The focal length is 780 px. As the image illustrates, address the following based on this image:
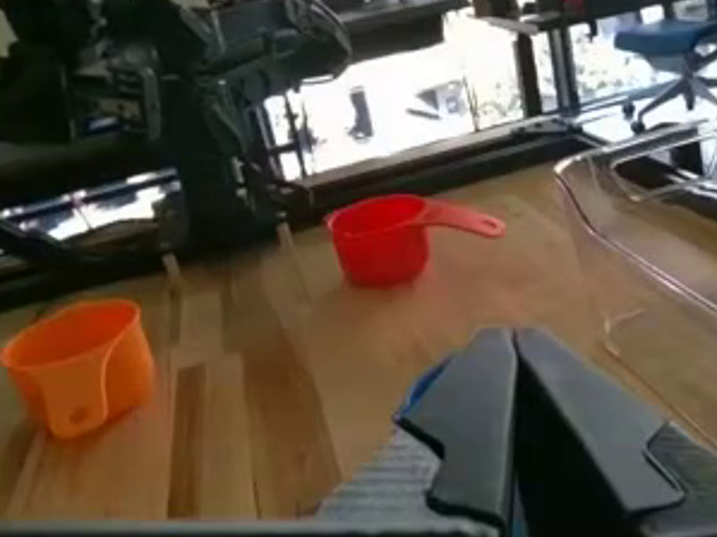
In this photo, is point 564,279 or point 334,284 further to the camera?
point 334,284

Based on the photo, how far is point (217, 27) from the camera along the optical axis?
720mm

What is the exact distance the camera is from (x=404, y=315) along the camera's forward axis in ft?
1.805

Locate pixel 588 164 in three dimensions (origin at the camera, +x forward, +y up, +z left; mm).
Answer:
(737, 102, -226)

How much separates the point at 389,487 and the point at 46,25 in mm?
589

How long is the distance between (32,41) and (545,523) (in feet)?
1.944

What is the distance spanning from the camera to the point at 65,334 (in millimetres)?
538

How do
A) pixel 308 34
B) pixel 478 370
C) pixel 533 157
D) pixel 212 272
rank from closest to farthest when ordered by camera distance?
pixel 478 370 < pixel 212 272 < pixel 533 157 < pixel 308 34

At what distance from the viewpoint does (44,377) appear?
48.2 cm

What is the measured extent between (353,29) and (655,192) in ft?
1.985

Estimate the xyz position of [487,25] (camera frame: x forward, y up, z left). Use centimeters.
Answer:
(288.4, 92.9, -49.7)

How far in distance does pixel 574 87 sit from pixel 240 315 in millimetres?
3290

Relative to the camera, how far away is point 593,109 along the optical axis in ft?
11.901

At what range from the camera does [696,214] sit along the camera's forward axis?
1.926 feet

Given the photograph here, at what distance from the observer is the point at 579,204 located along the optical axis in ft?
2.145

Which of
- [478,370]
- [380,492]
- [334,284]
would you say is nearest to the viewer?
[380,492]

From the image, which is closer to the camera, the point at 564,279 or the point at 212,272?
the point at 564,279

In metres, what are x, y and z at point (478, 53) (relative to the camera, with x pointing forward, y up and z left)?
(3.168, 0.896, -0.504)

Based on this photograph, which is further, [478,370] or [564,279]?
[564,279]

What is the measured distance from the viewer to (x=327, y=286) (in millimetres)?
626

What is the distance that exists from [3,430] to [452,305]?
0.306 m

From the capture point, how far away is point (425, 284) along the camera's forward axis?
1.931ft

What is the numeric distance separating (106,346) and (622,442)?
45.8 cm
